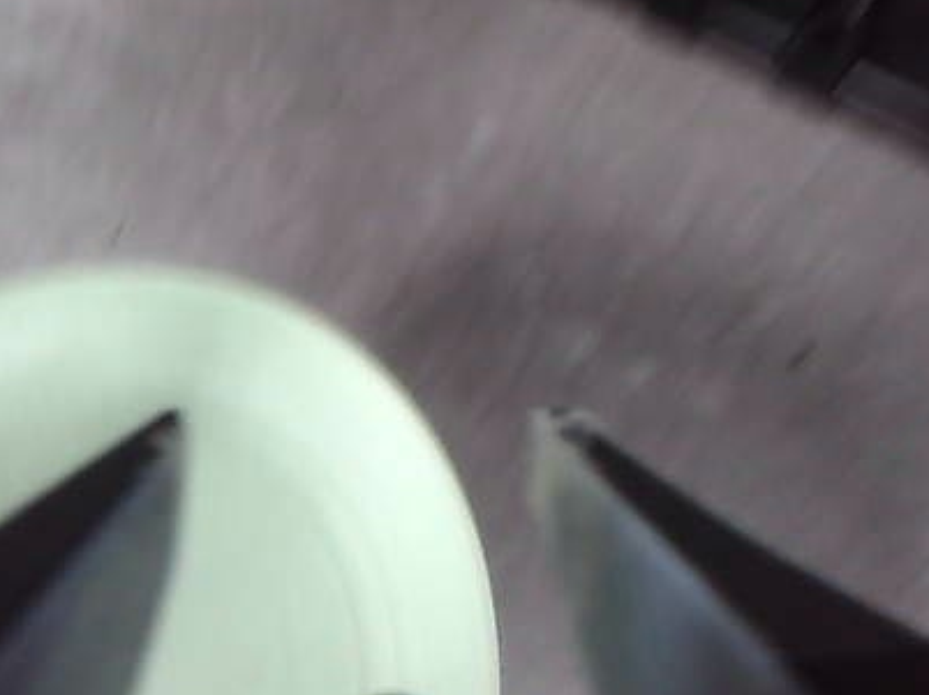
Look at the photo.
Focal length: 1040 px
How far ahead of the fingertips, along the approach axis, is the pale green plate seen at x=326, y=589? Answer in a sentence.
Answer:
Moving straight along its axis, the tool tip reaches the level of the pale green plate seen at x=326, y=589 after 9.1 cm.
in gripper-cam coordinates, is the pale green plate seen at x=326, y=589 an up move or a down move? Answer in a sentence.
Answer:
For pointing at the pale green plate seen at x=326, y=589, the required shift in the wrist image is down.
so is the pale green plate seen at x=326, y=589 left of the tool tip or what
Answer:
Yep
